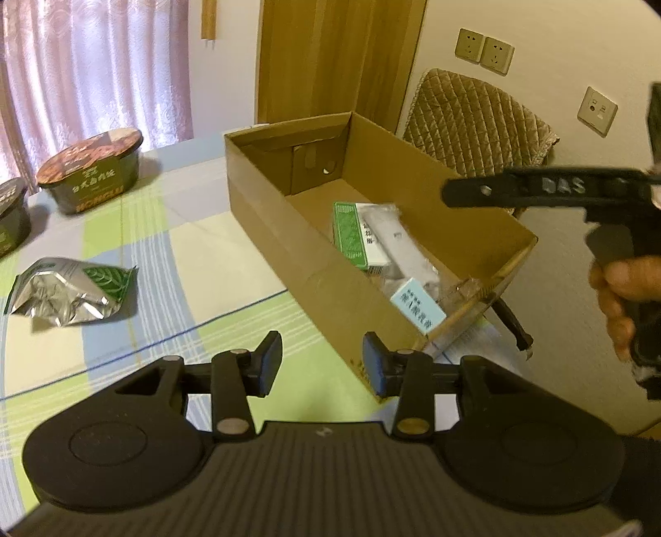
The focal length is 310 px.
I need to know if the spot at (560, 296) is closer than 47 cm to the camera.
no
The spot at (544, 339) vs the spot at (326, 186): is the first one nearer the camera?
no
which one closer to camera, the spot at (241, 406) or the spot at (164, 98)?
spot at (241, 406)
